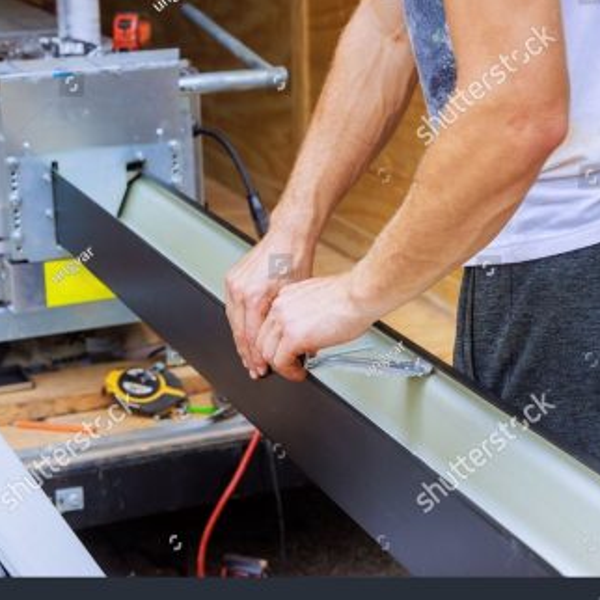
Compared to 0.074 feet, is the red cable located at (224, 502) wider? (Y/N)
N.
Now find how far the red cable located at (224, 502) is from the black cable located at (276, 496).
0.3 feet.
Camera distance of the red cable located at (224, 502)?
9.6 feet.
